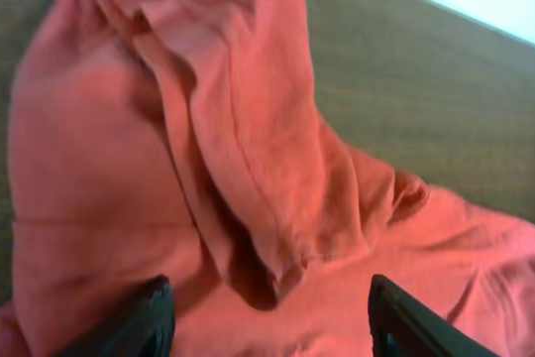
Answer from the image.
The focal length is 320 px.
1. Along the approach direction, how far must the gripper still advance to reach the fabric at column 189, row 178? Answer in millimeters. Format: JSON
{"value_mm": 35}
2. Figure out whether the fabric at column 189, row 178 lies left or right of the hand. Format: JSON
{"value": "left"}
